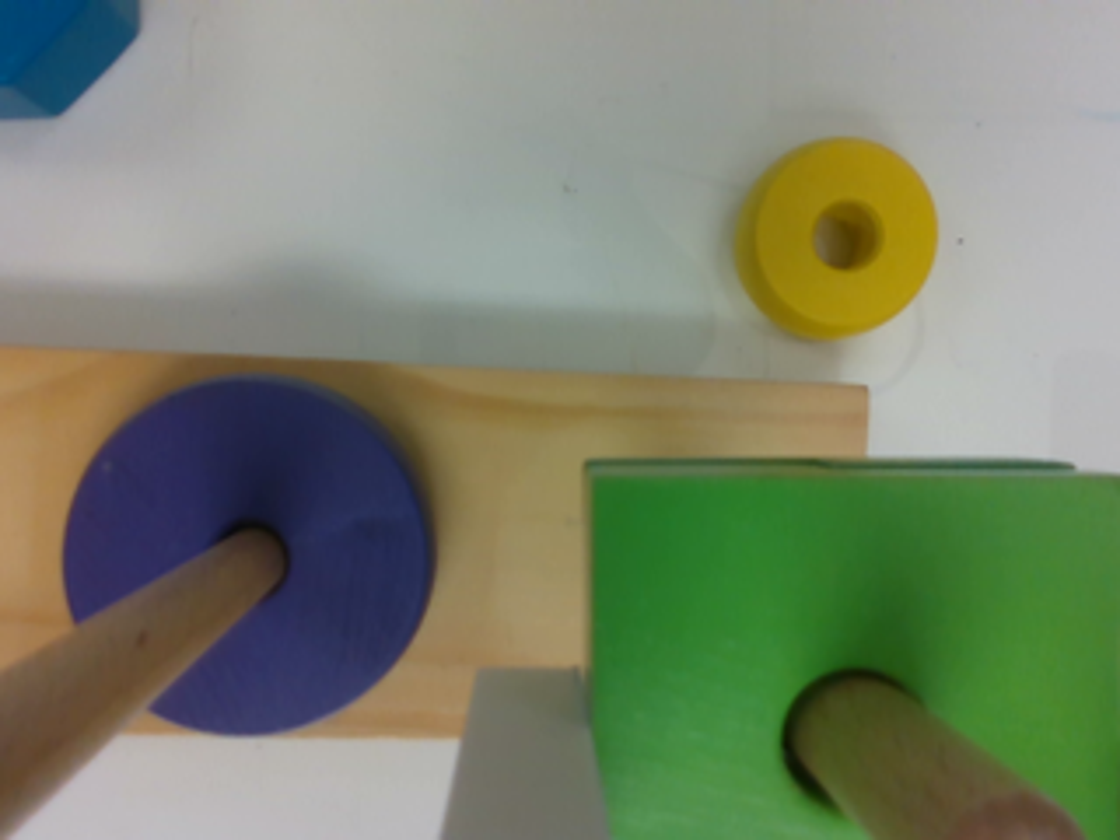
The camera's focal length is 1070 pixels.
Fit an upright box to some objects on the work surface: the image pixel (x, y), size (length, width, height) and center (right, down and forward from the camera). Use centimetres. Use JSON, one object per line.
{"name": "yellow ring", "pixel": [887, 218], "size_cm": [4.6, 4.5, 1.8], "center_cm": [6.6, -4.4, 26.5]}

